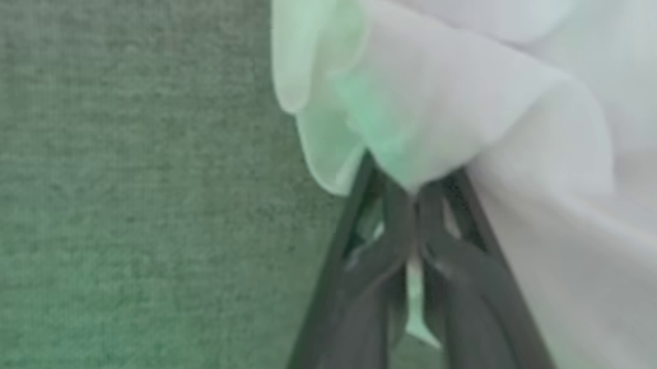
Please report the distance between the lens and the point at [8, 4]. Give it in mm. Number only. 83
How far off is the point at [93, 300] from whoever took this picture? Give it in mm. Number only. 100
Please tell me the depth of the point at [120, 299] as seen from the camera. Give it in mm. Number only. 100
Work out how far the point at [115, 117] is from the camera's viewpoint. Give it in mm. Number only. 90
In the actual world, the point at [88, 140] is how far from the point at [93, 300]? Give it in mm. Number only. 24
